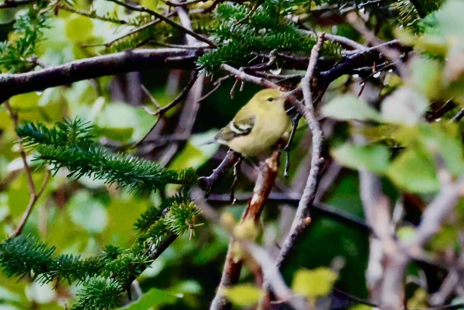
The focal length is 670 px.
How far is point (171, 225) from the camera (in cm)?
74.5
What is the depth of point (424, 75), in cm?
49.5
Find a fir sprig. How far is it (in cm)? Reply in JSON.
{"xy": [96, 158], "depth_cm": 74.4}
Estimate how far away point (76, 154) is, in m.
0.741
